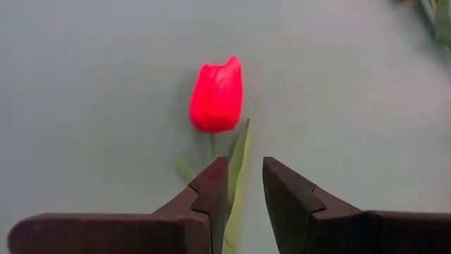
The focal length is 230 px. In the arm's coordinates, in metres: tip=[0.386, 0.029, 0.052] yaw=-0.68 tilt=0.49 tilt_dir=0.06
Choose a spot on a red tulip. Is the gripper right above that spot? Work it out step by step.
Red tulip: at (216, 95)
Where the gripper would land: (210, 153)
Error right in the picture ≈ -0.006 m, ignoring height (the point only appears right of the landing spot because of the viewpoint)
Error up in the picture ≈ 0.038 m
Picture right, in the arm's axes = (cos(yaw), sin(yaw)) = (cos(-0.68), sin(-0.68)) = (0.778, -0.629)
Picture up, in the arm's axes = (-sin(yaw), cos(yaw)) = (0.629, 0.778)
Move = error right × picture right + error up × picture up = -0.006 × (0.778, -0.629) + 0.038 × (0.629, 0.778) = (0.019, 0.033) m
New position = tip + move = (0.386, 0.029) + (0.019, 0.033) = (0.405, 0.062) m
Distance to move = √(0.019² + 0.033²) = 0.038 m
Lined up (within 0.02 m)? 0.038 ≥ 0.02, so no
